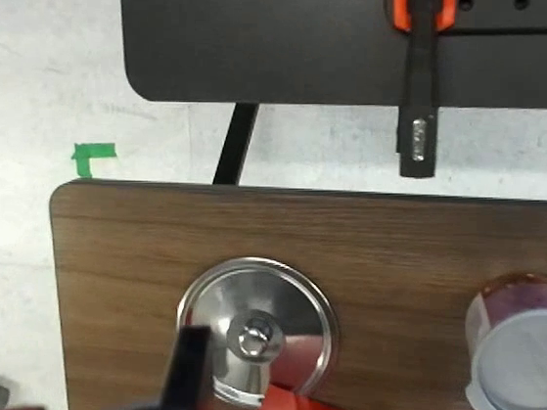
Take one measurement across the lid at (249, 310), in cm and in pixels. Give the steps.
Actual span ≈ 8.9 cm
Endpoints: (222, 263), (299, 394)
Apparent span = √((299 - 222)² + (394 - 263)²) = 152 px
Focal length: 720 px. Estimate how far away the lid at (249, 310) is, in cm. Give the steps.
Depth = focal length × actual span / apparent span = 720 × 8.9 / 152 = 42.2 cm
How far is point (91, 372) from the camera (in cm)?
45.7
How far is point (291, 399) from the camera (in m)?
0.417
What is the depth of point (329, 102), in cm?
37.5
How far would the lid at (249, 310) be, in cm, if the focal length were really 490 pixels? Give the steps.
Depth = focal length × actual span / apparent span = 490 × 8.9 / 152 = 28.7 cm
